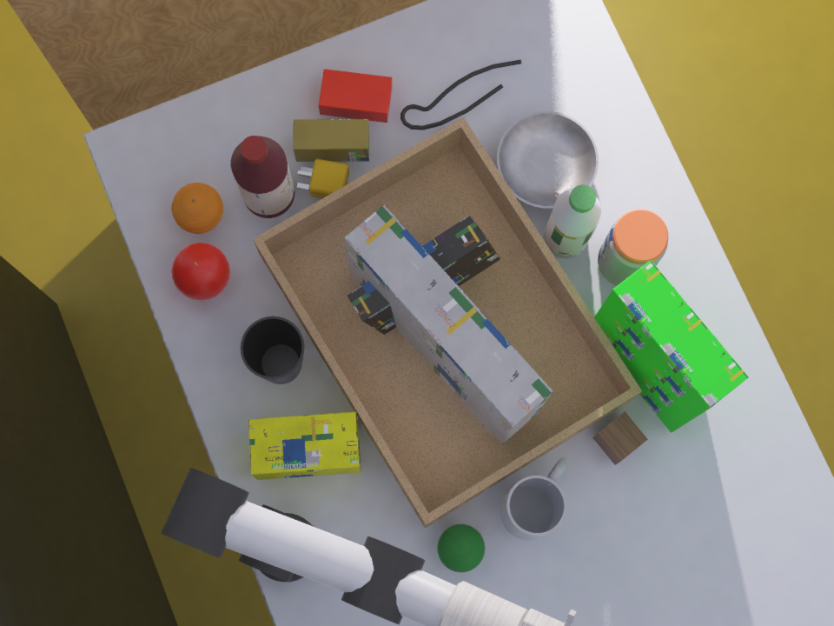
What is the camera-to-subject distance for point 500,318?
166.6 cm

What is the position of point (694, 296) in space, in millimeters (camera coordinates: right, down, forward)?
(349, -21, 1677)

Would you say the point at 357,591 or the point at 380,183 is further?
the point at 380,183

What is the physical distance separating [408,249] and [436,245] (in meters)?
0.072

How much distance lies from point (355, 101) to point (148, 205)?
29.6 cm

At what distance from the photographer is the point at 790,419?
5.398 ft

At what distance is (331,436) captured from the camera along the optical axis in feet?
5.137

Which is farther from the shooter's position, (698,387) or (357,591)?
(698,387)

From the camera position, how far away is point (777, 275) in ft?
7.810

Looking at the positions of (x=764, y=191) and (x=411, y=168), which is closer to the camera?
(x=411, y=168)

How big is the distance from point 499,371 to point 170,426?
1004mm

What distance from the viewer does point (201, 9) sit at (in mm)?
1794

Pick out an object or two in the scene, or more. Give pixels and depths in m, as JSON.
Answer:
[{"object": "cup", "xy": [273, 349], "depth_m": 1.654}, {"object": "ball", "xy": [460, 548], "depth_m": 1.553}]

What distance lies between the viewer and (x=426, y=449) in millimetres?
1631

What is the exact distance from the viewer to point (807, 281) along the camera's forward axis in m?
2.379

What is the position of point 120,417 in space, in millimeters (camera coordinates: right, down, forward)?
(-516, 182, 2317)

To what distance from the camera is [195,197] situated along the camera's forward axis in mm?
1638

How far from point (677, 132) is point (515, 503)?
1054 millimetres
